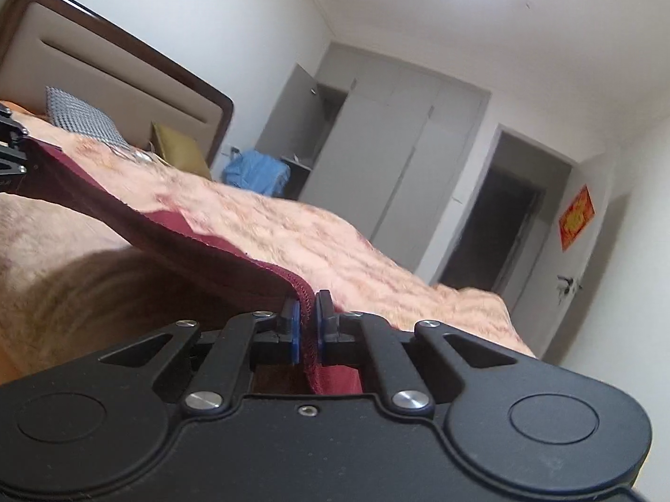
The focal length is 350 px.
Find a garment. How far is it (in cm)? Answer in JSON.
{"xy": [252, 171], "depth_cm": 308.6}
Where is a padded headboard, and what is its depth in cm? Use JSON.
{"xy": [45, 39], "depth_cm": 118.8}
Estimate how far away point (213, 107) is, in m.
2.380
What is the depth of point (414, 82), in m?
3.209
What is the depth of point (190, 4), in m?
1.997
